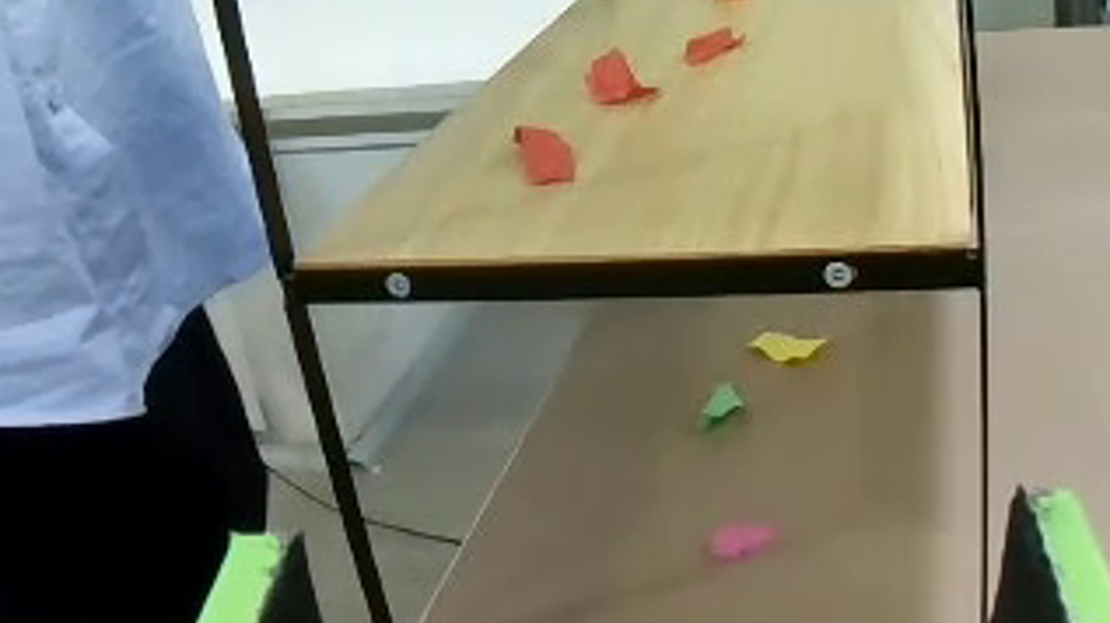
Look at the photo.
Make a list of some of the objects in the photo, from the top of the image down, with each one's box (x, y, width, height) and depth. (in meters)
- red paper scrap: [588, 49, 70, 56]; 0.498 m
- red paper scrap: [515, 126, 63, 60]; 0.430 m
- red paper scrap: [707, 525, 74, 39]; 0.471 m

